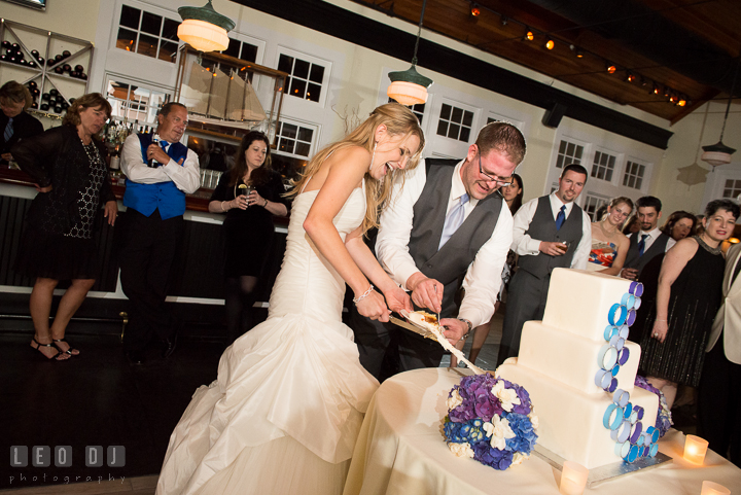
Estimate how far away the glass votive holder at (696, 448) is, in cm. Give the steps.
Edges: (698, 436), (690, 461)
Actual size ≈ 8.0 cm
Size in the image = sqrt((698 - 690)^2 + (461 - 436)^2) = 26 px
Focal length ≈ 490 px
Depth = focal length * actual size / size in the image = 490 * 8.0 / 26 = 150.8 cm
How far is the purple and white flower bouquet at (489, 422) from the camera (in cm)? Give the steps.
Edges: (490, 374), (490, 466)
Actual size ≈ 21.9 cm
Size in the image = 466 - 374 = 92 px
Depth = focal length * actual size / size in the image = 490 * 21.9 / 92 = 116.6 cm
